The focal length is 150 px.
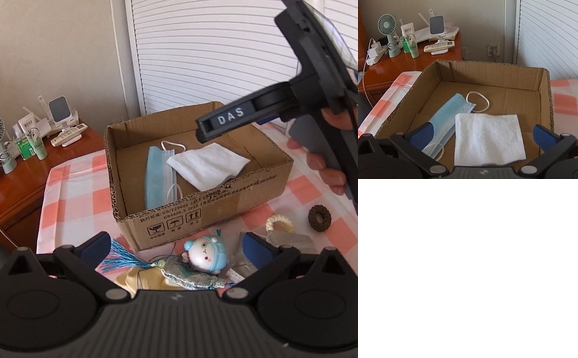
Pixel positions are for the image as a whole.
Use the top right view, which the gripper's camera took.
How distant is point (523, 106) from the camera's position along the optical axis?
299 mm

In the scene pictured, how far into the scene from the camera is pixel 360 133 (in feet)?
1.002

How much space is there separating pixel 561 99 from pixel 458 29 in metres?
0.630

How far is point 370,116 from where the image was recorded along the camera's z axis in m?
0.350

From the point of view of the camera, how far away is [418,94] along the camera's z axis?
0.311m

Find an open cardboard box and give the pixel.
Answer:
(546, 92)

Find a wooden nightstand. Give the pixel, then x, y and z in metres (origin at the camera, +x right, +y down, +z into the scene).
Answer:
[385, 75], at (-0.351, -0.060, 0.585)

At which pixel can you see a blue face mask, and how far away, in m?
(448, 118), 0.278 m

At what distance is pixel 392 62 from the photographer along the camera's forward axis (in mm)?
654

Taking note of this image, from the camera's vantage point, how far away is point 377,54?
2.167ft

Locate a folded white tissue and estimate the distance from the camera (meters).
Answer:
[489, 137], 0.241 meters

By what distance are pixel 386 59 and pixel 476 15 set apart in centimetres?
54.7

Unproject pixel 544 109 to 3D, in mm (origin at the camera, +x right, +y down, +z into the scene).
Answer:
(136, 37, 252)

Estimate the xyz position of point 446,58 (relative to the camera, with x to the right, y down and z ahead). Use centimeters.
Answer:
(-8.6, -12.5, 61.3)

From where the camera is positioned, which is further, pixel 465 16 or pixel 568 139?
pixel 465 16

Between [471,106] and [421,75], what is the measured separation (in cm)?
12.3

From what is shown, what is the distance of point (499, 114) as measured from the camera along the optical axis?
0.294 meters

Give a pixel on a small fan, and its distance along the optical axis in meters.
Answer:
(388, 25), 0.614 meters

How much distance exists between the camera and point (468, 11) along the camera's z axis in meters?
0.793

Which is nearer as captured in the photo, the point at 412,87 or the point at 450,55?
the point at 412,87

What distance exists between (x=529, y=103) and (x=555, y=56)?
303mm

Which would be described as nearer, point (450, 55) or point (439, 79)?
point (439, 79)
